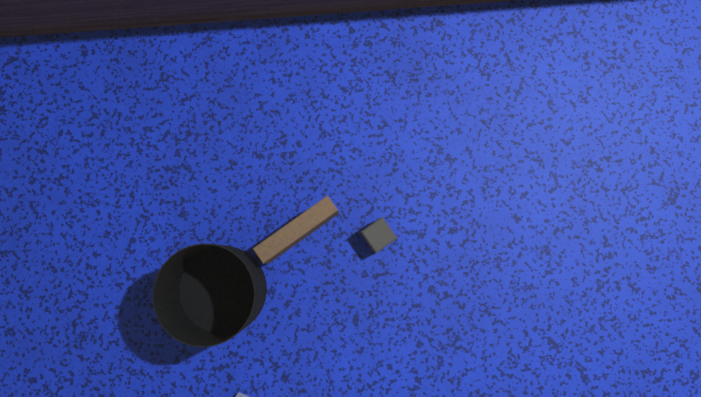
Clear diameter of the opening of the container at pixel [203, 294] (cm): 9 cm
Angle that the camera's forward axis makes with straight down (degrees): 5 degrees
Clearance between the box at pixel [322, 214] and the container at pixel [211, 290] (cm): 1 cm
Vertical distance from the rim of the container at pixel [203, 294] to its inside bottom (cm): 8 cm
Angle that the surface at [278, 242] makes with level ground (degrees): 0 degrees
